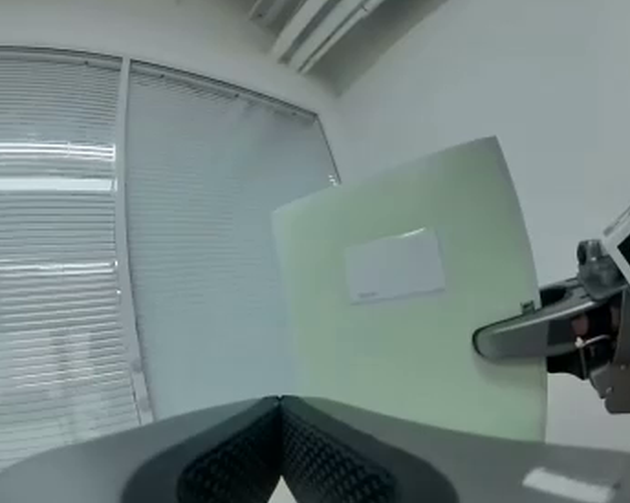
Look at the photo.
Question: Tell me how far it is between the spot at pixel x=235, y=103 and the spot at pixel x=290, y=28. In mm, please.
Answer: 670

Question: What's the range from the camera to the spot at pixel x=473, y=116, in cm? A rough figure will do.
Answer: 122

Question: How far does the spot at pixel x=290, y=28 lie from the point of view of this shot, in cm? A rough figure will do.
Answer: 138

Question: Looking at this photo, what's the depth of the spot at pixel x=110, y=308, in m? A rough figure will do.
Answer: 0.62

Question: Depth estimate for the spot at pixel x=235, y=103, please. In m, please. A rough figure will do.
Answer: 1.21

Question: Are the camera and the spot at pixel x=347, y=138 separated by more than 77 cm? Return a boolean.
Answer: true

